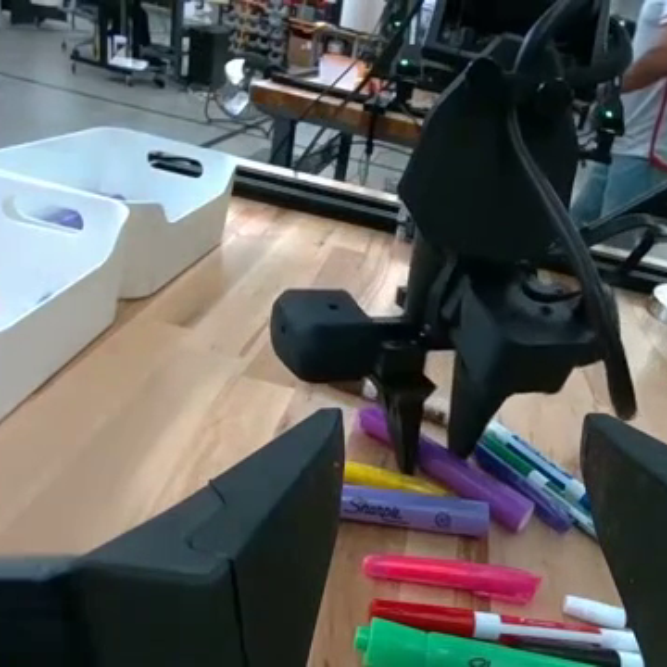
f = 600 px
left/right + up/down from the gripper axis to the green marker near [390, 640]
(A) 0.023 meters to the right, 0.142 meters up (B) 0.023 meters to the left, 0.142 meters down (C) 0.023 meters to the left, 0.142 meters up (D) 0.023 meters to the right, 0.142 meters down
(B) 0.023 meters to the left, 0.142 meters down
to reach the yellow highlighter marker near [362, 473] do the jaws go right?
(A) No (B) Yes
(A) No
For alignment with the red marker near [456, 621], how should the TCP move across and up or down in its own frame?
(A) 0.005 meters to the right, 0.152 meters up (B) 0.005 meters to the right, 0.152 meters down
(B) 0.005 meters to the right, 0.152 meters down
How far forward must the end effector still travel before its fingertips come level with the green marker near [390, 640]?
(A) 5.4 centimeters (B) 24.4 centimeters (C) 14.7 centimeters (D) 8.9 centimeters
(D) 8.9 centimeters
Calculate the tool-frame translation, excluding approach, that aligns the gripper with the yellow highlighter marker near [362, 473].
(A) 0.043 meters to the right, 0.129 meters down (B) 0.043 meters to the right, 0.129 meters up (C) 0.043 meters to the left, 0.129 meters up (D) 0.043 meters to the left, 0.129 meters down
(D) 0.043 meters to the left, 0.129 meters down
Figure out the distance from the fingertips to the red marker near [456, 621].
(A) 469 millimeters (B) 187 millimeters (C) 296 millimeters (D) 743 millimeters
(B) 187 millimeters
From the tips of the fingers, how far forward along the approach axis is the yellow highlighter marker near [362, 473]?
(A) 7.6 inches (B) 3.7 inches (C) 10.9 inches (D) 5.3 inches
(A) 7.6 inches
